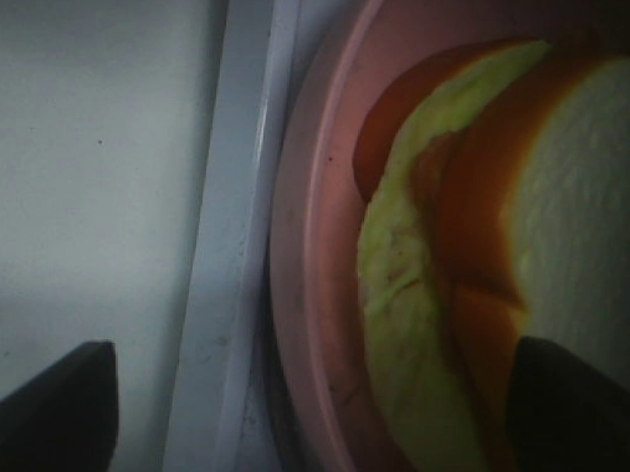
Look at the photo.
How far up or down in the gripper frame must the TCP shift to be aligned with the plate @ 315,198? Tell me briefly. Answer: Nudge it 0.030 m up.
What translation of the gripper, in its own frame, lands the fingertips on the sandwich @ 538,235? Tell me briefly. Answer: Roughly 0.057 m right, 0.014 m up and 0.043 m forward.
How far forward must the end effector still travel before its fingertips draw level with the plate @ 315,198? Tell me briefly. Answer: Something like 0.024 m.
